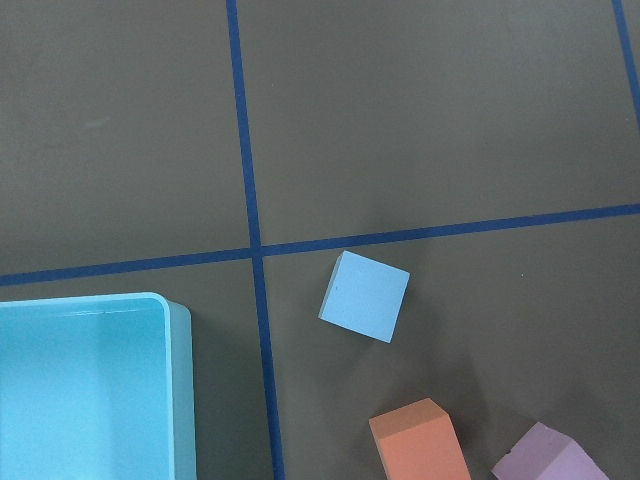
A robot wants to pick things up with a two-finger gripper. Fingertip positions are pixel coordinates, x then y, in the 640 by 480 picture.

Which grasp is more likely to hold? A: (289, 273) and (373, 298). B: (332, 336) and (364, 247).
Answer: B

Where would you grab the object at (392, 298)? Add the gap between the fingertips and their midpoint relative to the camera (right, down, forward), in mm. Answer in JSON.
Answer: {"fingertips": [[318, 280], [404, 311]], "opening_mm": 80, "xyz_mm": [37, 48, 408]}

